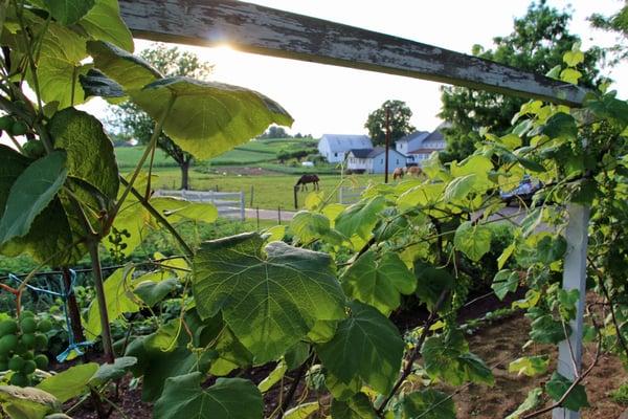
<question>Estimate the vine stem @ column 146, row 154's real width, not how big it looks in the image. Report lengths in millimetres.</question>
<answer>5 millimetres or so.</answer>
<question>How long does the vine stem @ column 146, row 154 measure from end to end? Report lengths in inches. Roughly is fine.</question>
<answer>It comes to about 5 inches.</answer>
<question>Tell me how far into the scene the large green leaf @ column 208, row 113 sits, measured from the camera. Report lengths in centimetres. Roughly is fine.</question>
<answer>I'd say 62 centimetres.</answer>
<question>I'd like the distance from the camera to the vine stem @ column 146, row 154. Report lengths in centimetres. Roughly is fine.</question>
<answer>56 centimetres or so.</answer>
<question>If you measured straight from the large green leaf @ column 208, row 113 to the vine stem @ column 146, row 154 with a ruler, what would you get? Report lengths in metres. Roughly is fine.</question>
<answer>Close to 0.09 metres.</answer>
